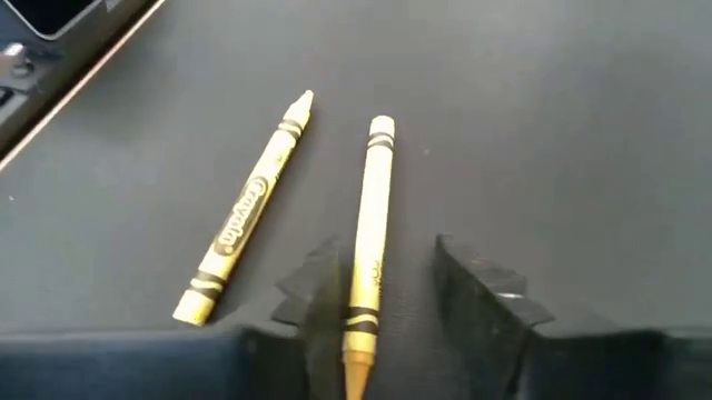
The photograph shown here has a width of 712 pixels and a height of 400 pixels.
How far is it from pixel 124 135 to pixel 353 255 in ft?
0.357

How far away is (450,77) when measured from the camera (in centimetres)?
14.7

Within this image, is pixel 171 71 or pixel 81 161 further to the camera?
pixel 171 71

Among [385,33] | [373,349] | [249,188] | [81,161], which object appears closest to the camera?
[373,349]

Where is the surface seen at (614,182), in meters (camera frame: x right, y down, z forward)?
(0.085, -0.005, 0.118)

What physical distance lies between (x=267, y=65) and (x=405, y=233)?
100 mm

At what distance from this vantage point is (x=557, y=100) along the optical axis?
137mm

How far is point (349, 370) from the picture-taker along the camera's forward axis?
93 millimetres

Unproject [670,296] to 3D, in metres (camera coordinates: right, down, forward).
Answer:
(0.087, 0.027, 0.099)

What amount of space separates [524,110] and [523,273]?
0.064m

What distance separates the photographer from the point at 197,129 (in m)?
0.145

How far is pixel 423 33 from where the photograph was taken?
0.530 feet

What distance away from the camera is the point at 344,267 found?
4.35 inches

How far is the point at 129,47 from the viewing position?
176mm

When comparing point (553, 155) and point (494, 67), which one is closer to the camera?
point (553, 155)

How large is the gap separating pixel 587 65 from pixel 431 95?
65 mm

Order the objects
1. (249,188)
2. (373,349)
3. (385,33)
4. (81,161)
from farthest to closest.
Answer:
1. (385,33)
2. (81,161)
3. (249,188)
4. (373,349)

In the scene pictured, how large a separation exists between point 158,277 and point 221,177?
0.040 meters

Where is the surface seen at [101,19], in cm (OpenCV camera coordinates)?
(-12.4, -8.8, 17.6)

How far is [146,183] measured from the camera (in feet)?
0.439

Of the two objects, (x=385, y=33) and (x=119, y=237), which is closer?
(x=119, y=237)

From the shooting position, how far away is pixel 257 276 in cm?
11.2
